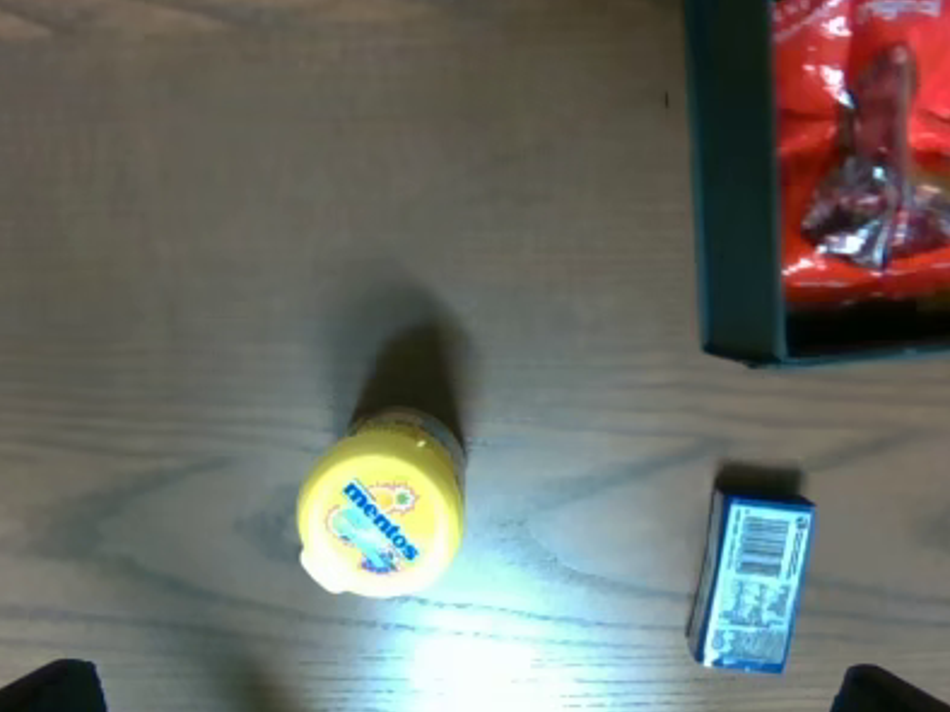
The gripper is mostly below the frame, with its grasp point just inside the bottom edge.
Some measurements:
How far must the end effector travel sideways and vertically to aim directly at the red snack packet @ x=905, y=230 (mm)? Shift it 161 millimeters to the right and 13 millimeters up.
Which way must you shift to be aligned with the small blue box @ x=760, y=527: left or right? Right, that's it.
What depth does the camera see the red snack packet @ x=905, y=230 at (mm)? 280 millimeters, roughly.
Estimate how much forward motion is left before the fingertips draw level with the small blue box. Give it in mm. Close to 206 millimeters.
